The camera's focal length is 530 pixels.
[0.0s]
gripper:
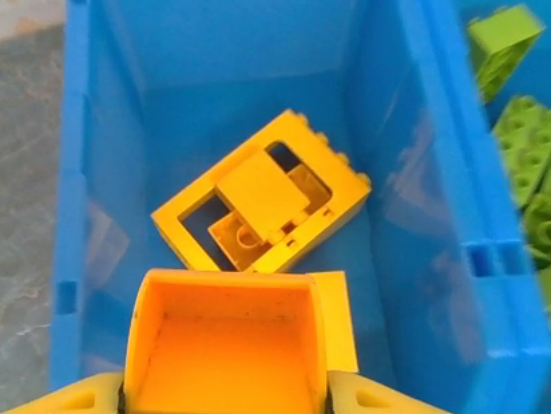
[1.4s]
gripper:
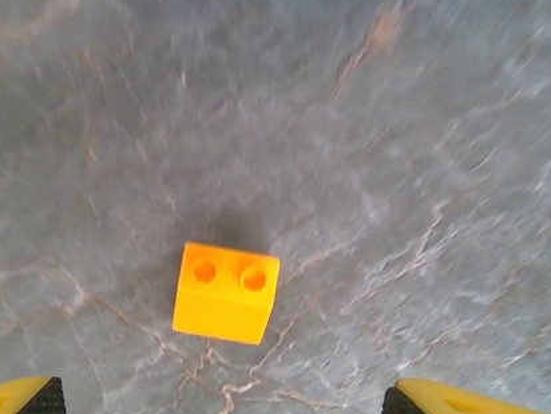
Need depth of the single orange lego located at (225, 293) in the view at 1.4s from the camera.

roughly 17.0 cm

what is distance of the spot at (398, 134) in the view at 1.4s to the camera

roughly 21.0 cm

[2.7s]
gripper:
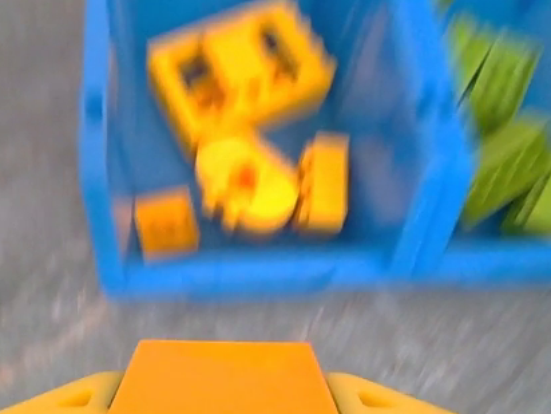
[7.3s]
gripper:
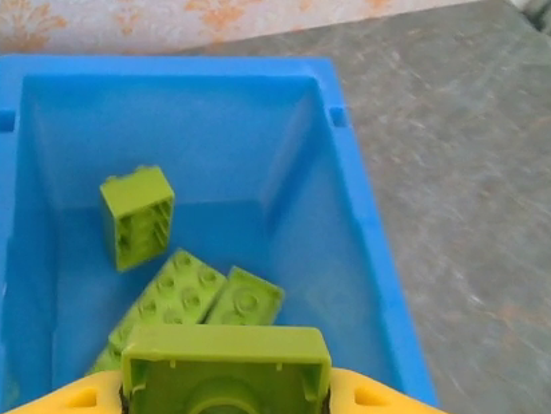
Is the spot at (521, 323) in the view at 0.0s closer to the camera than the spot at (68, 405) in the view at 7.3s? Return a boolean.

false

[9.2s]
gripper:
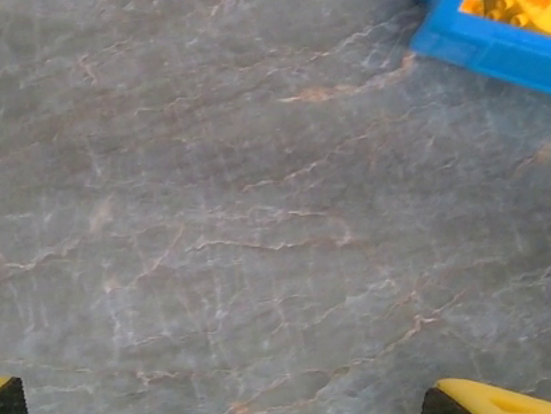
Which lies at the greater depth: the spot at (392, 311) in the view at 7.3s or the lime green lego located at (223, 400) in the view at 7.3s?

the spot at (392, 311) in the view at 7.3s

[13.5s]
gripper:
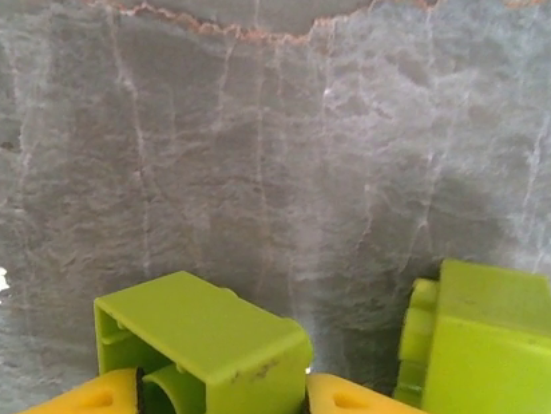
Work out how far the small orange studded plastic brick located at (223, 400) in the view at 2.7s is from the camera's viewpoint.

roughly 7.6 cm

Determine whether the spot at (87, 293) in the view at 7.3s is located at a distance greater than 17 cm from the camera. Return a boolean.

true

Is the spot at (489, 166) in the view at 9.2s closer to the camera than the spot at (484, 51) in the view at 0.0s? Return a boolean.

false

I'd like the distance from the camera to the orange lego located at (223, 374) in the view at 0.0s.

roughly 8.9 cm

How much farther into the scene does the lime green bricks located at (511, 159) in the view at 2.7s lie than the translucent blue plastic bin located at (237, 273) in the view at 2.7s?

roughly 6.3 cm

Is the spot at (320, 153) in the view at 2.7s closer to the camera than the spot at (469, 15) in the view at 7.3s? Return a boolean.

true

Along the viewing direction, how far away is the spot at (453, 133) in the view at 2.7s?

roughly 23.2 cm

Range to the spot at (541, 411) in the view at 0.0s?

roughly 27.2 cm

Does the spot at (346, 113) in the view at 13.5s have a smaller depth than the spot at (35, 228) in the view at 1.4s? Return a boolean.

true

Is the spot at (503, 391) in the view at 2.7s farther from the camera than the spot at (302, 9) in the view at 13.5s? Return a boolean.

true

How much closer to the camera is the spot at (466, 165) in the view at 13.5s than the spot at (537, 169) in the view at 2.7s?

21.2 cm

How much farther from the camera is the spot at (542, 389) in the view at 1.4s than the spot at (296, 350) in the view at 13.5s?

13.3 cm

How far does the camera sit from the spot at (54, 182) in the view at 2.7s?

roughly 30.8 cm

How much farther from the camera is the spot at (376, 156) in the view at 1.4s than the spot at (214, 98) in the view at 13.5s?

11.4 cm

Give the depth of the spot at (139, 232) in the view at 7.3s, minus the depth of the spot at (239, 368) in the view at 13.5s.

19.4 cm

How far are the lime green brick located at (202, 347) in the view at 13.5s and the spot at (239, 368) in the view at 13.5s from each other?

roughly 0.7 cm

